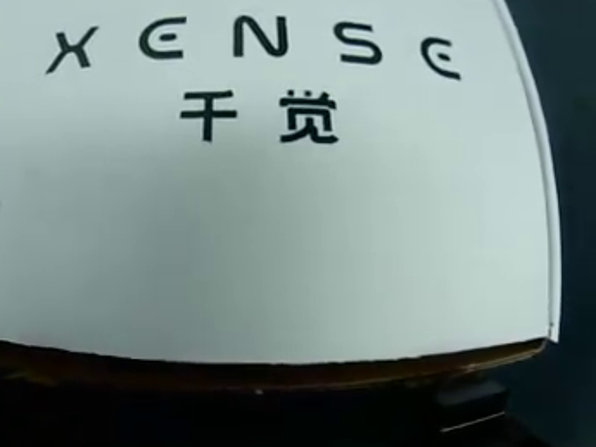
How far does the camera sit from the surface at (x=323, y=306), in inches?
About 3.2 inches
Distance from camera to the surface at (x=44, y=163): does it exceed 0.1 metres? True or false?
False
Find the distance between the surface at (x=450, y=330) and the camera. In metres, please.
About 0.087 metres
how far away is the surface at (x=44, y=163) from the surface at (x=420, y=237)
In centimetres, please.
About 9.7 centimetres
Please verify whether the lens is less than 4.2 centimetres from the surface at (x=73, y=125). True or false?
False
